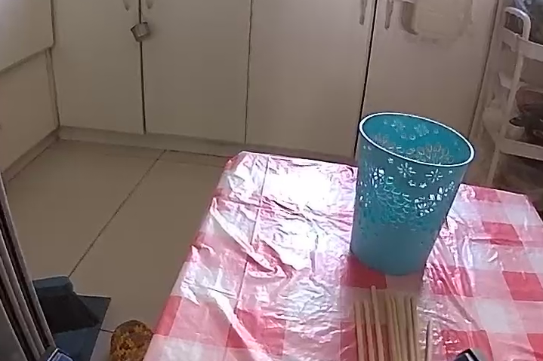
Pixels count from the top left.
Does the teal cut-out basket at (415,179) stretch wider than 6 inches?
no
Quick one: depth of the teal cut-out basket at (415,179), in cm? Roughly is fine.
45 centimetres
